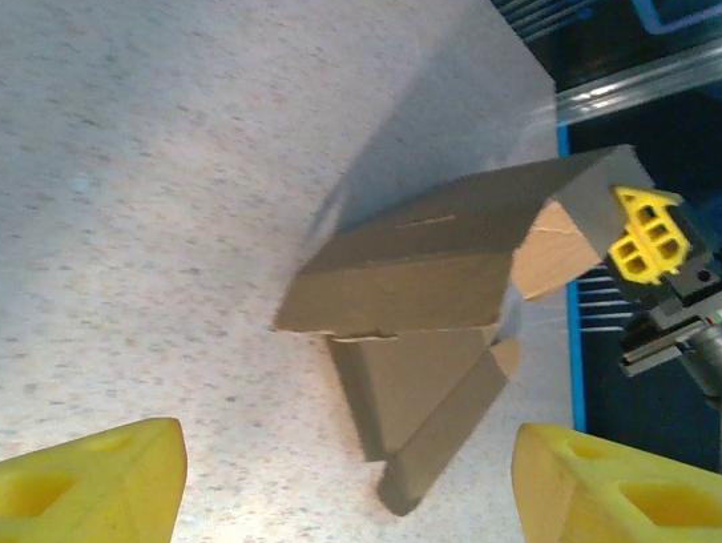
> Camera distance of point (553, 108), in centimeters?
79.5
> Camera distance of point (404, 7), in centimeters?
49.3
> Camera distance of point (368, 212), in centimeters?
40.8
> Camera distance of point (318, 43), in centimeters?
38.7
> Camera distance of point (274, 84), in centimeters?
34.6
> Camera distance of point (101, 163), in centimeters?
24.8
